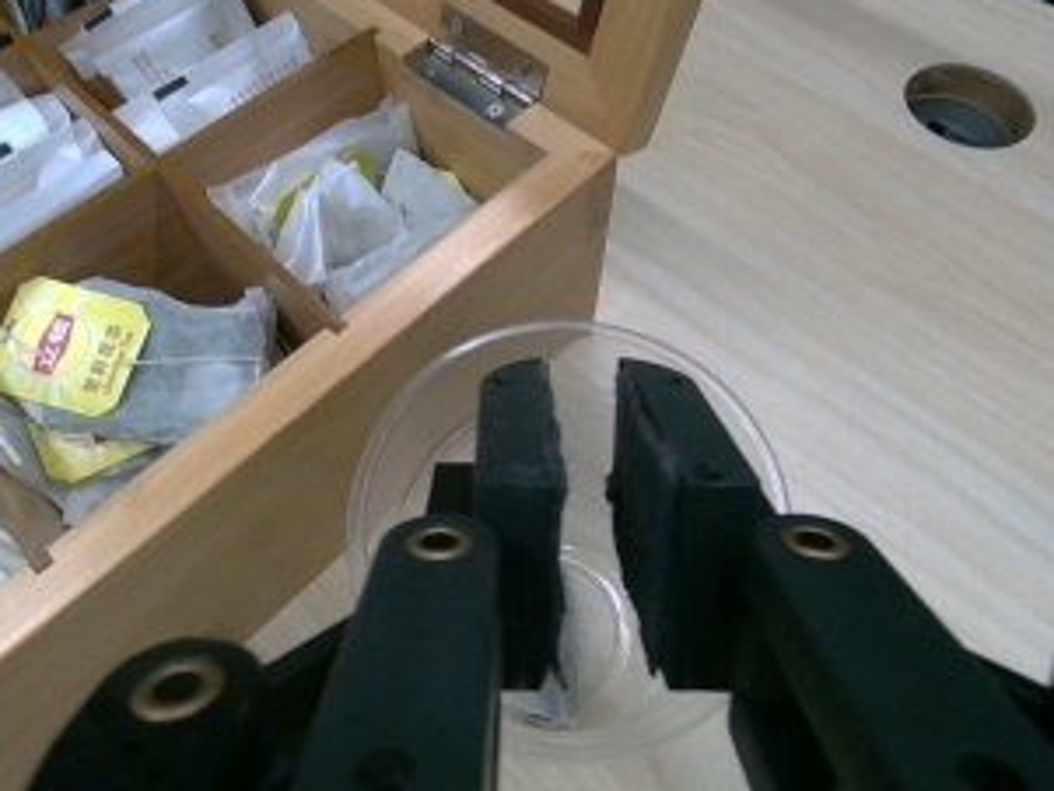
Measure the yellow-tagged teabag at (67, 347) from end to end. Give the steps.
True span ≈ 3.2 cm
Edges: (1, 329), (133, 365)
Span in the image = √((133 − 1)² + (365 − 329)²) = 137 px
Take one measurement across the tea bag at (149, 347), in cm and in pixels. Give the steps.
True span ≈ 3.4 cm
Edges: (143, 438), (153, 291)
Span in the image = √((153 − 143)² + (438 − 291)²) = 147 px
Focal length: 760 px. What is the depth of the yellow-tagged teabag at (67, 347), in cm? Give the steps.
Distance from the camera = focal length × true span ÷ span in the image = 760 × 3.2 ÷ 137 = 17.8 cm
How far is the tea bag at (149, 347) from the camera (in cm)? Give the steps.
Distance from the camera = focal length × true span ÷ span in the image = 760 × 3.4 ÷ 147 = 17.6 cm
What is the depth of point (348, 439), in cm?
17.4
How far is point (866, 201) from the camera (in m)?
0.278
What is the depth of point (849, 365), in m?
0.243
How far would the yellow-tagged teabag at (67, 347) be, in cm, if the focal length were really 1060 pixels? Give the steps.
Distance from the camera = focal length × true span ÷ span in the image = 1060 × 3.2 ÷ 137 = 24.8 cm
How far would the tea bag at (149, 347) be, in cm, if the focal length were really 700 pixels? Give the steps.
Distance from the camera = focal length × true span ÷ span in the image = 700 × 3.4 ÷ 147 = 16.2 cm
